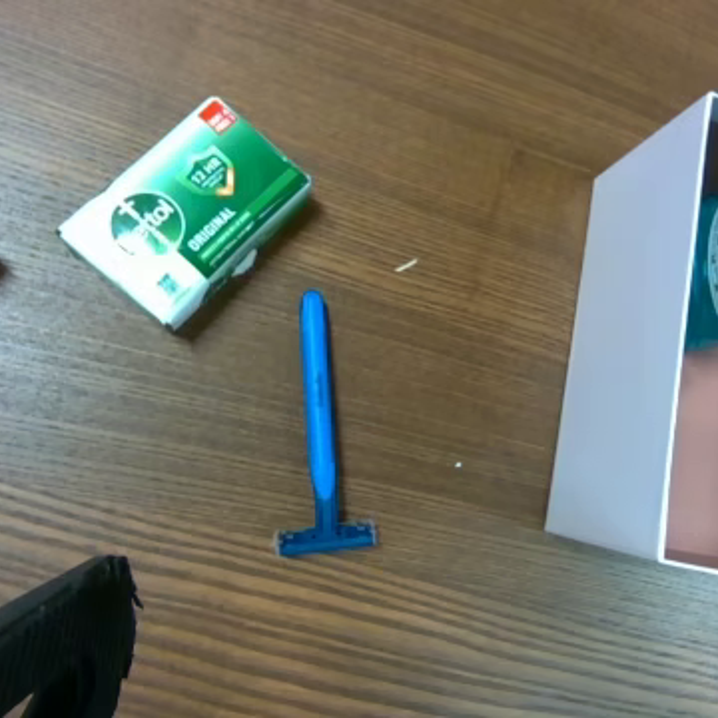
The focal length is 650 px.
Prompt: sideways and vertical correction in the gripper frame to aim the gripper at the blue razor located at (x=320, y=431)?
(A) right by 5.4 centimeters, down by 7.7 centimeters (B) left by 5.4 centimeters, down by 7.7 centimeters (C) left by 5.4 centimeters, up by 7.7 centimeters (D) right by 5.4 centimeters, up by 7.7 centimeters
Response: (B)

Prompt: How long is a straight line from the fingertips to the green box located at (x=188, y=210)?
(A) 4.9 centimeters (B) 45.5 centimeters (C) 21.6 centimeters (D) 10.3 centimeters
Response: (C)

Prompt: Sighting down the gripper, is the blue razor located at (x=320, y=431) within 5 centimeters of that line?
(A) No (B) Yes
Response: (A)

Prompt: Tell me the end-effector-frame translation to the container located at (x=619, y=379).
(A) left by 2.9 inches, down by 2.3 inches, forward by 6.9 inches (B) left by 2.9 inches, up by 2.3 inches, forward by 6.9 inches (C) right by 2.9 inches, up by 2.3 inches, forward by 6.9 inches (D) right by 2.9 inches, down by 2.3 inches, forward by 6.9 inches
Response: (D)

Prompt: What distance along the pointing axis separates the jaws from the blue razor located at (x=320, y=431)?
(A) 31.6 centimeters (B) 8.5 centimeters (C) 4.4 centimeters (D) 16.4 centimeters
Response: (D)

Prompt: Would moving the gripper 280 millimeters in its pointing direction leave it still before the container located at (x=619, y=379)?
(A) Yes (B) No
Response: (B)

